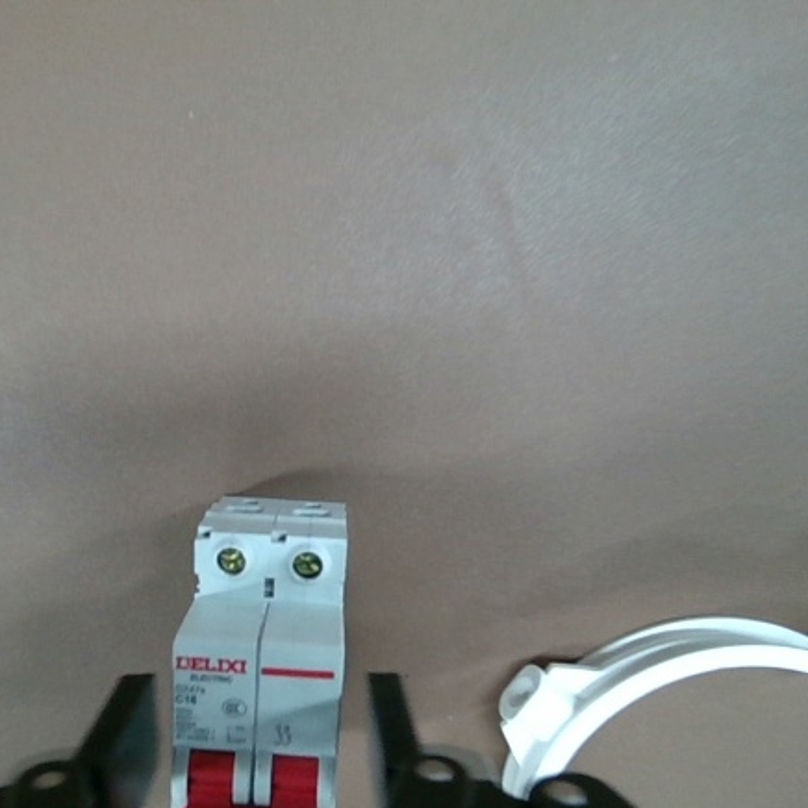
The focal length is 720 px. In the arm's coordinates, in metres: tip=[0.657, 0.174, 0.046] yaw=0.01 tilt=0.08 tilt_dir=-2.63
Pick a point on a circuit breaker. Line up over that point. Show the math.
Circuit breaker: at (258, 675)
Where the gripper would land: (259, 708)
Gap right in the image ≈ 0.001 m
Gap up in the image ≈ 0.014 m
Image right, in the arm's axes = (cos(yaw), sin(yaw)) = (cos(0.01), sin(0.01)) = (1.000, 0.010)
Image up, in the arm's axes = (-sin(yaw), cos(yaw)) = (-0.010, 1.000)
Move = gap right × image right + gap up × image up = 0.001 × (1.000, 0.010) + 0.014 × (-0.010, 1.000) = (0.001, 0.014) m
Target = tip + move = (0.657, 0.174) + (0.001, 0.014) = (0.658, 0.188) m
Length of the move = √(0.001² + 0.014²) = 0.014 m
Lined up before moving (within 0.02 m)? 0.014 < 0.02, so yes
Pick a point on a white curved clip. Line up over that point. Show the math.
White curved clip: at (653, 671)
Where the gripper would land: (259, 708)
Gap right in the image ≈ 0.102 m
Gap up in the image ≈ -0.007 m, after correcting for the viewing angle (in raw pixels, the point is above the landing spot)
Image right, in the arm's axes = (cos(yaw), sin(yaw)) = (cos(0.01), sin(0.01)) = (1.000, 0.010)
Image up, in the arm's axes = (-sin(yaw), cos(yaw)) = (-0.010, 1.000)
Move = gap right × image right + gap up × image up = 0.102 × (1.000, 0.010) + (-0.007) × (-0.010, 1.000) = (0.102, -0.006) m
Target = tip + move = (0.657, 0.174) + (0.102, -0.006) = (0.759, 0.168) m
Length of the move = √(0.102² + (-0.006)²) = 0.102 m
Lined up before moving (within 0.02 m)? 0.102 ≥ 0.02, so no
